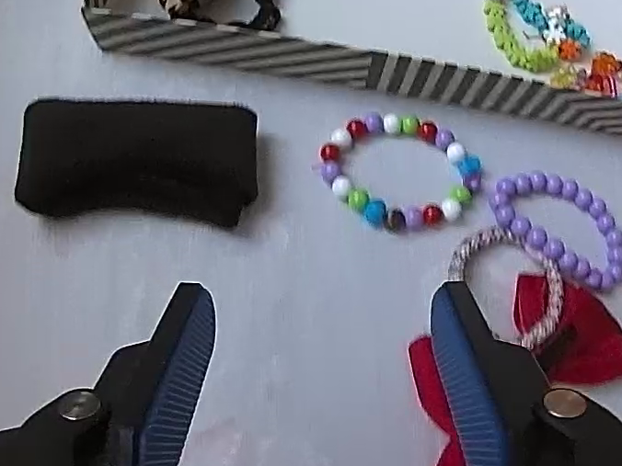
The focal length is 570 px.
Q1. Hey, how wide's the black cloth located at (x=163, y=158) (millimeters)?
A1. 48 millimeters

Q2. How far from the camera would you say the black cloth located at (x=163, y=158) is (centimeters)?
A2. 23.4 centimeters

